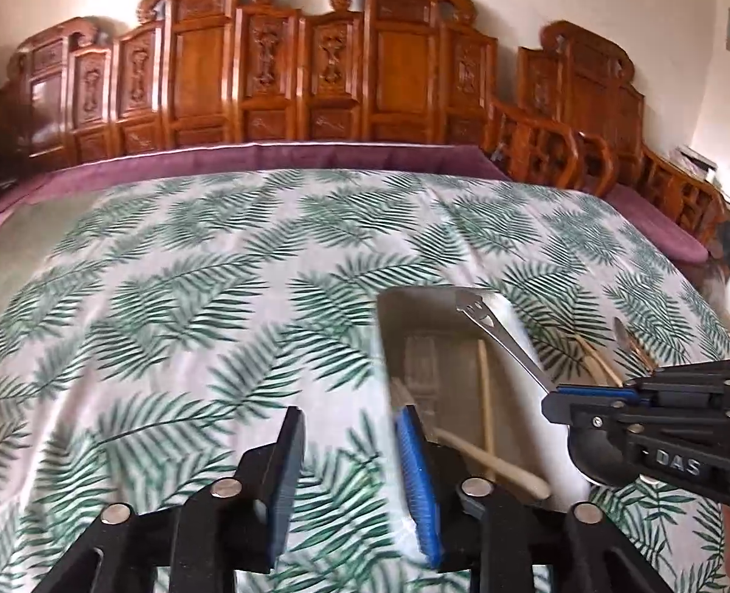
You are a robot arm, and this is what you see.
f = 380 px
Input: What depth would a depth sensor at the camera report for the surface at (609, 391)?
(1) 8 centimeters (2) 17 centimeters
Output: (2)
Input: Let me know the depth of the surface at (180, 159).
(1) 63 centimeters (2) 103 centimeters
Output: (2)
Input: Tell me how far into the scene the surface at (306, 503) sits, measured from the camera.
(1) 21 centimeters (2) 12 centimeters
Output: (1)
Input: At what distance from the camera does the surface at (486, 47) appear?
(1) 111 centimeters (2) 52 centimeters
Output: (1)
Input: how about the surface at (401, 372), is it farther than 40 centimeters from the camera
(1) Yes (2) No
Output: (2)
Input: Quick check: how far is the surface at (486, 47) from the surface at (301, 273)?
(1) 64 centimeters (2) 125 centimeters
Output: (2)
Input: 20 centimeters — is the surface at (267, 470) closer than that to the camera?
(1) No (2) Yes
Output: (2)
